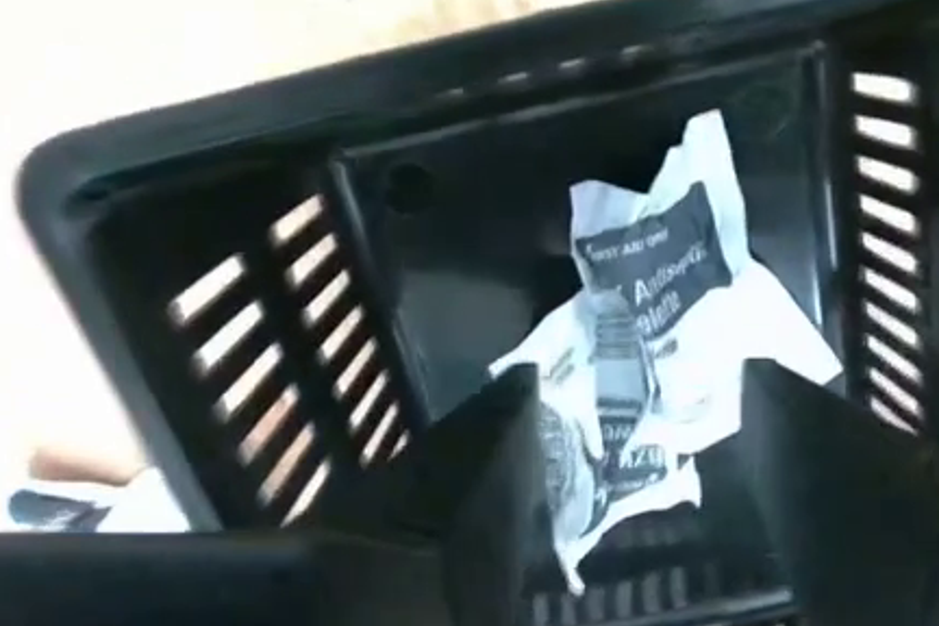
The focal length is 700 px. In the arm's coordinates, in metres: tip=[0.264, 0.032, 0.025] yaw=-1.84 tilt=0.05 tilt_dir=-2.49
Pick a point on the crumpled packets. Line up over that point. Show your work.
Crumpled packets: at (622, 424)
Going straight down, the gripper lands at: (628, 333)
Error right in the image ~ 0.000 m
Error up in the image ~ -0.019 m
Image right, in the arm's axes = (cos(yaw), sin(yaw)) = (cos(-1.84), sin(-1.84)) = (-0.266, -0.964)
Image up, in the arm's axes = (-sin(yaw), cos(yaw)) = (0.964, -0.266)
Move = error right * image right + error up * image up = 0.000 * (-0.266, -0.964) + (-0.019) * (0.964, -0.266) = (-0.018, 0.005) m
Goal = tip + move = (0.264, 0.032) + (-0.018, 0.005) = (0.246, 0.037) m
Distance to move = sqrt((-0.018)**2 + 0.005**2) = 0.019 m
Lined up before moving (within 0.02 m)? 0.019 < 0.02, so yes
